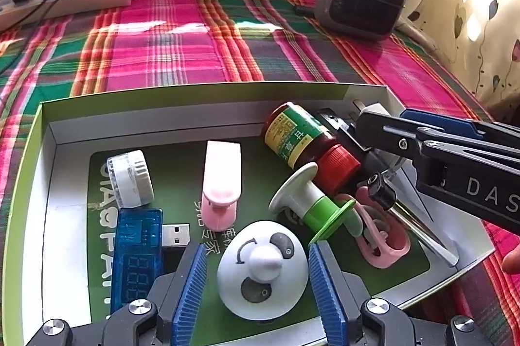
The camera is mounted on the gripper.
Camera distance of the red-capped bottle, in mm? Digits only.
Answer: 160
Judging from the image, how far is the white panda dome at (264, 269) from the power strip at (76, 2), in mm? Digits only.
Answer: 369
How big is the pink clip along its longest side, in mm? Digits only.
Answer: 47
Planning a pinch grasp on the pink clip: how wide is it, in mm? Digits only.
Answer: 18
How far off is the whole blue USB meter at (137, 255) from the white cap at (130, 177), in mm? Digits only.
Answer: 36
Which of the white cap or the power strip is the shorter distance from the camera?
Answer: white cap
